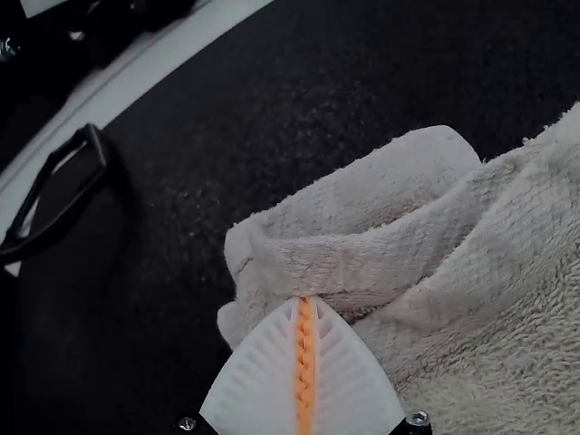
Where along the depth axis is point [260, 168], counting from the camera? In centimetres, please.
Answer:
22.8 centimetres.
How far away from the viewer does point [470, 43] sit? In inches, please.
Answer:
7.7 inches.
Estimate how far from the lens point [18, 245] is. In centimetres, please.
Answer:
24.8 centimetres.
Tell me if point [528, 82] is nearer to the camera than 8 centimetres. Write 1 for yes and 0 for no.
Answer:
0
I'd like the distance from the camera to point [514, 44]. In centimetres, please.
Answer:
18.0 centimetres.
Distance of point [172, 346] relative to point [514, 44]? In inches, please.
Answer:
7.5 inches.
